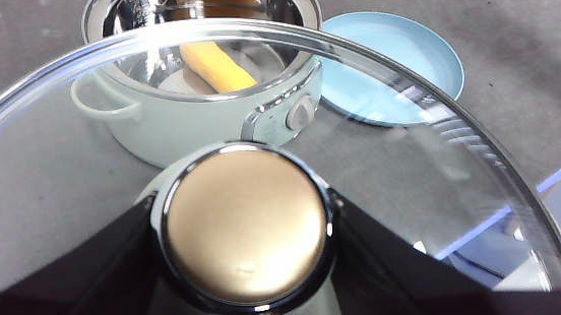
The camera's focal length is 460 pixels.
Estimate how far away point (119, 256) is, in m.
0.092
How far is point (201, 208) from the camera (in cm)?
10.1
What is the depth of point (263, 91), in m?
0.399
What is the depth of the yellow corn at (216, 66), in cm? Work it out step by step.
Real size ≈ 3.0 cm
Endpoints: (205, 79), (227, 54)
Size in the image = sqrt((227 - 205)^2 + (79 - 54)^2) = 33 px
Distance from the camera = focal length * real size / size in the image = 460 * 3.0 / 33 = 41.8 cm
